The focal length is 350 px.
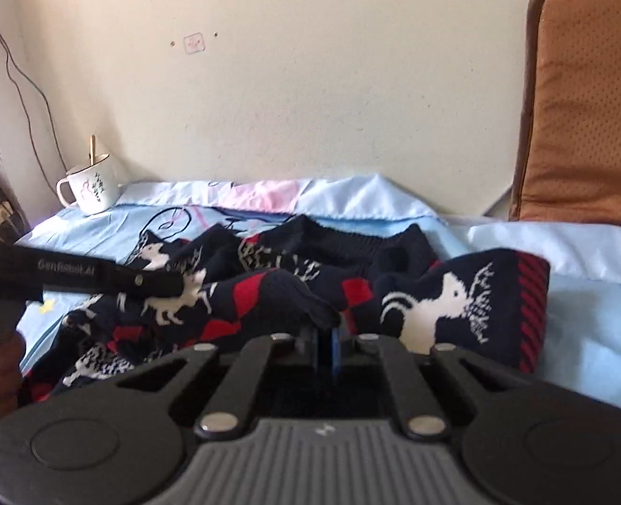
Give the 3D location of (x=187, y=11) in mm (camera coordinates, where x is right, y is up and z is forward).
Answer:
(-142, 268, 307)

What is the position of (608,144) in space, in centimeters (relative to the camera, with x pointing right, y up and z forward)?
(22.7, 8.1, 18.5)

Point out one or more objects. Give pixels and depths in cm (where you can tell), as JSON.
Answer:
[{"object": "white mug", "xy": [91, 190], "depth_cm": 49.6}, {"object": "brown cushion", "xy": [614, 101]}, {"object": "cable", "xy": [22, 73]}, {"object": "sweater", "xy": [449, 299]}]

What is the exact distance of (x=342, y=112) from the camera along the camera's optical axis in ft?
1.008

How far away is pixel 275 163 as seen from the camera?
1.243 ft

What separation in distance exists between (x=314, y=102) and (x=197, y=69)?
0.511ft

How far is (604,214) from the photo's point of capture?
21.6cm

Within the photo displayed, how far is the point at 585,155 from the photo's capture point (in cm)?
20.1

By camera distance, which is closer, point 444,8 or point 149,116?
point 444,8

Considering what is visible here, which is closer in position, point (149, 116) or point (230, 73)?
point (230, 73)

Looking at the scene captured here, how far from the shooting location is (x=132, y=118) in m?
0.454

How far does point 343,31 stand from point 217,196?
268mm

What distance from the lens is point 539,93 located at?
197mm

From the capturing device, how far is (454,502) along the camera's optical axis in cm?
3.9

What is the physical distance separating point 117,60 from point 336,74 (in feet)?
1.153

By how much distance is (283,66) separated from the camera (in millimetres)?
305

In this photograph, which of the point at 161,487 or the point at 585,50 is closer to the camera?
the point at 161,487

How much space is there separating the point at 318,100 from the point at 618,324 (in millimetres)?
316
